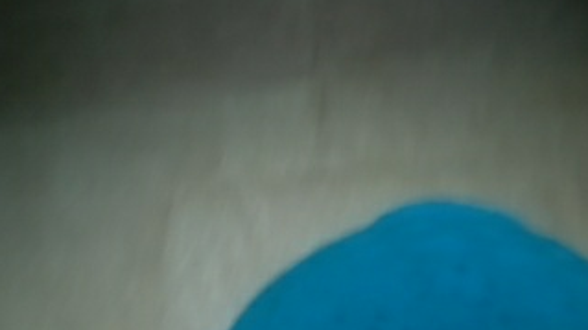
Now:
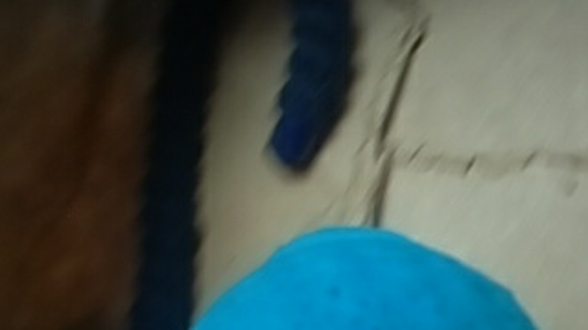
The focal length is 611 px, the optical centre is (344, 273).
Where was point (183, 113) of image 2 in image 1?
out of view
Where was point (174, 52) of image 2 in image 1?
out of view
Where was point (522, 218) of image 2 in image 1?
out of view
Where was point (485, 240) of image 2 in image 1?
out of view
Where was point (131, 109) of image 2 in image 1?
out of view
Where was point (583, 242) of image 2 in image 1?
out of view
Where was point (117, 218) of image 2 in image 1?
out of view
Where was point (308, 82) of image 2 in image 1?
out of view
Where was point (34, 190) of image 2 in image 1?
out of view
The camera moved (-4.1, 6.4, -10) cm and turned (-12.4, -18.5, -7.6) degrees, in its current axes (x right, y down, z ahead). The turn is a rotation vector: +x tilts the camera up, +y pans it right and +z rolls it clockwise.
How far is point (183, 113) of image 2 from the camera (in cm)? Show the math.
Same point in image 1: out of view, so can't triangulate
Depth ~ 19.3 cm
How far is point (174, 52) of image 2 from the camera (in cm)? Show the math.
Same point in image 1: out of view, so can't triangulate
Depth ~ 19.0 cm
